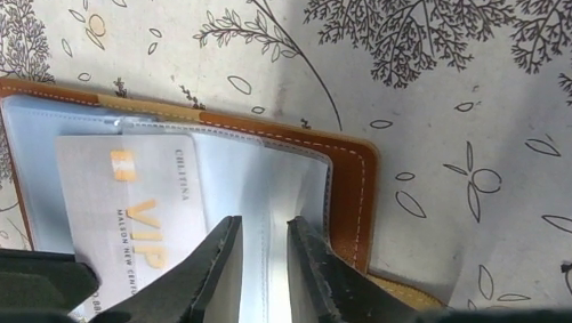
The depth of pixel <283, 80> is 5.5 inches.
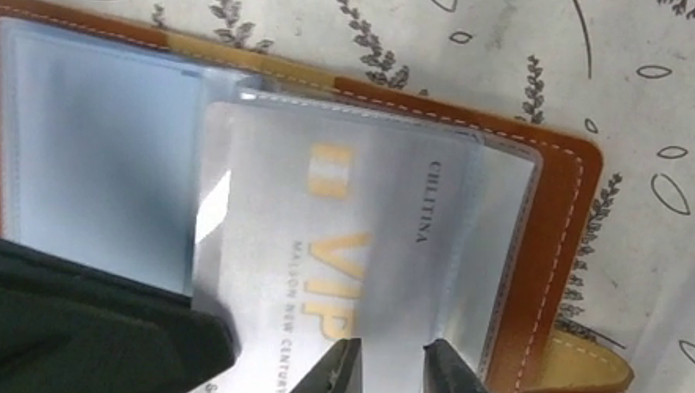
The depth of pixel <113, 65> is 6.7 inches.
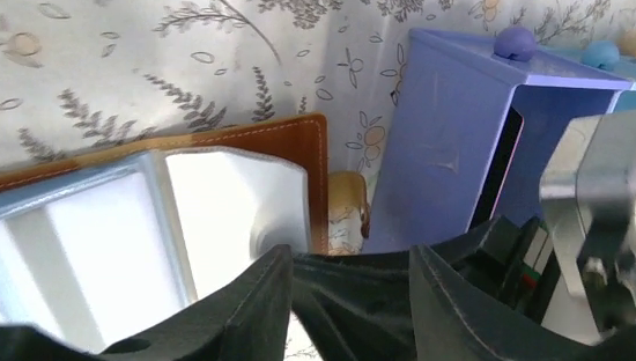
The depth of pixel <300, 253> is 9.2 inches.
